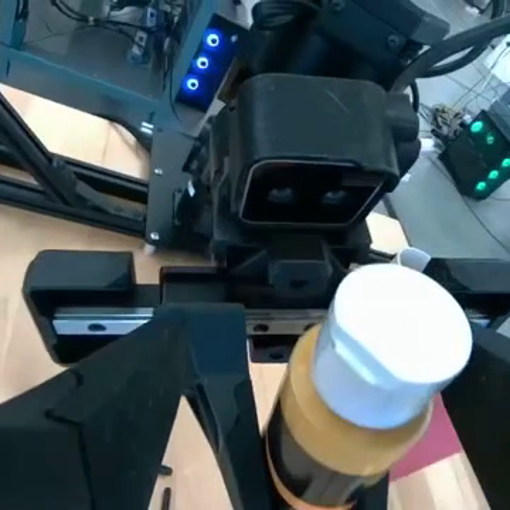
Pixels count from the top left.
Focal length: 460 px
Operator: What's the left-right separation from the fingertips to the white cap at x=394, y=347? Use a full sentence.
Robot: To be in line with the white cap at x=394, y=347, the fingertips should slide 0.011 m right.
